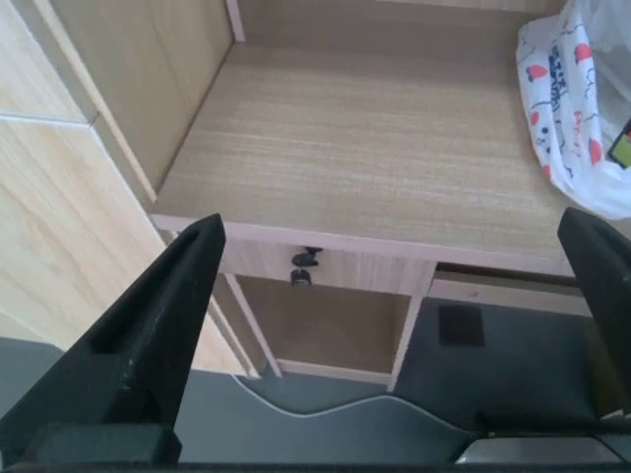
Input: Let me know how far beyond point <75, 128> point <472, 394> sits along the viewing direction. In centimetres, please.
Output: ~62.1 centimeters.
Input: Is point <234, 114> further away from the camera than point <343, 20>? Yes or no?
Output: No.
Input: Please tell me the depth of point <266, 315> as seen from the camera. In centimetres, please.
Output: ~86.6 centimeters.
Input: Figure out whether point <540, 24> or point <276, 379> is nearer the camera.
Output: Point <540, 24>.
